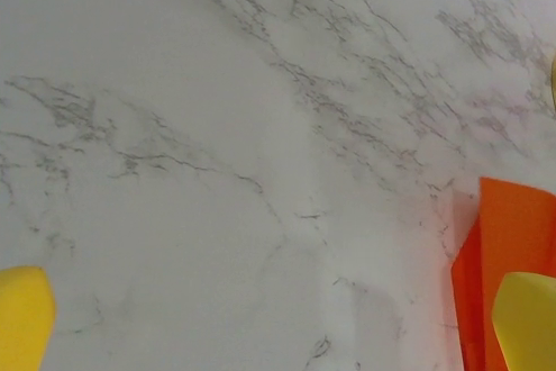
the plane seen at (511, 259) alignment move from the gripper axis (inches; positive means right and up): [6, -5]
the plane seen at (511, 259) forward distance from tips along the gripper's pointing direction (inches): 6
